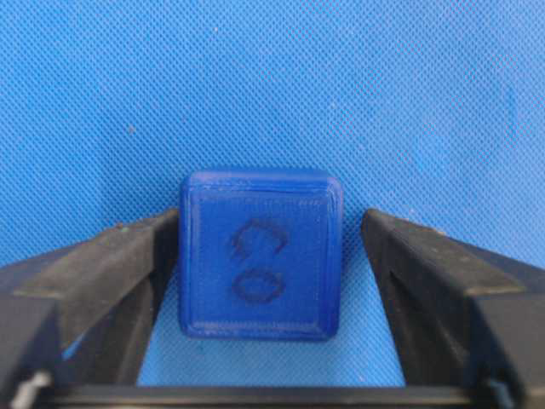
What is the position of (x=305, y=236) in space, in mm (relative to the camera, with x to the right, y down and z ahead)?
(10, 9, 134)

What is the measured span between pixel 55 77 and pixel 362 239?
10.6 cm

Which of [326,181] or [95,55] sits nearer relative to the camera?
[326,181]

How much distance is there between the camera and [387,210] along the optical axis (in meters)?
0.171

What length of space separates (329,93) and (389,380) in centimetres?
9.5

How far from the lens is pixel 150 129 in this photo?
168mm

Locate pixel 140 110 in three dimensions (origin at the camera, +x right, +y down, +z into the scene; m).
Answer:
(-0.038, -0.028, 0.167)

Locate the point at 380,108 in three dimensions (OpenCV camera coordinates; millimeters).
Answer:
(36, -29, 168)

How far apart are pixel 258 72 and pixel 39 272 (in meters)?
0.091

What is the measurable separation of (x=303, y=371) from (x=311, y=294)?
0.053 m

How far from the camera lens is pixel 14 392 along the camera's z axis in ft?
0.276

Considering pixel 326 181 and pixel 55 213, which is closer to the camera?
pixel 326 181

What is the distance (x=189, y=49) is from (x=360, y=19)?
0.053m

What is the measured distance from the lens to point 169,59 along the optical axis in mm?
166

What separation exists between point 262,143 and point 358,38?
0.141 feet

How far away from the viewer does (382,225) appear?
144mm

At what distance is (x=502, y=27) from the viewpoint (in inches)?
6.48

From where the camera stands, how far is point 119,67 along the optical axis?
0.166m

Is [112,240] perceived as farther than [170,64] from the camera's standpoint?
No

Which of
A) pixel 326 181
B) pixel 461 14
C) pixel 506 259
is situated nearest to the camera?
pixel 506 259

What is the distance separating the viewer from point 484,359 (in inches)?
3.50

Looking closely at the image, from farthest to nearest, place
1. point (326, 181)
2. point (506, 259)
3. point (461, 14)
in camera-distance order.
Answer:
point (461, 14), point (326, 181), point (506, 259)

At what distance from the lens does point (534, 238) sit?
17.2 cm
